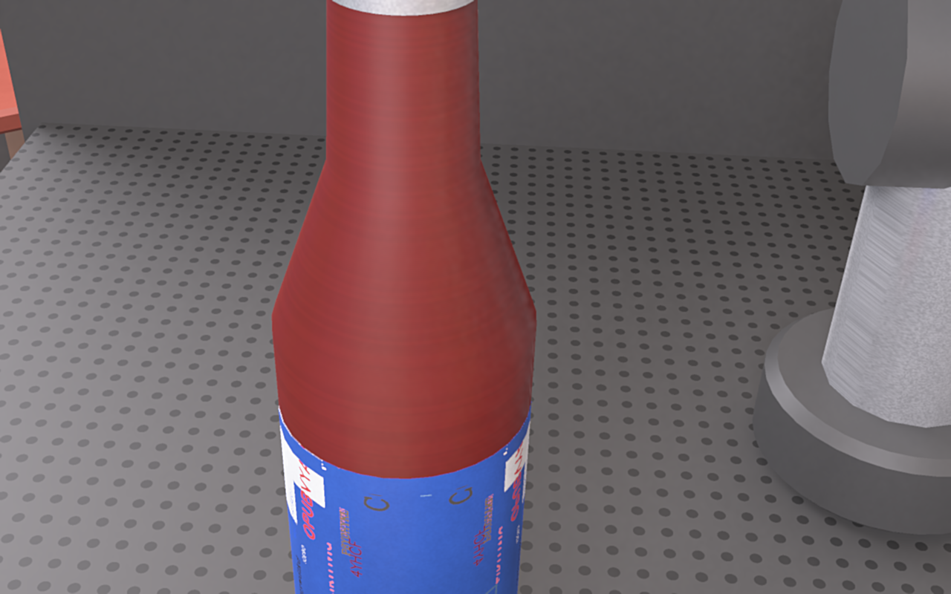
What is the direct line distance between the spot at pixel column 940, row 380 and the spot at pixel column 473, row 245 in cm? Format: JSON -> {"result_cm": 21.5}
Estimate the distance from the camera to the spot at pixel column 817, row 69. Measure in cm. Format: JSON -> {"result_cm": 59.8}
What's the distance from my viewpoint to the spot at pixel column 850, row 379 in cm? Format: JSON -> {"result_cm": 39.8}
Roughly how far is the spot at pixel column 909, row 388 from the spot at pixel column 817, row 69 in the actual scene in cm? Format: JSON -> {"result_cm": 26.3}
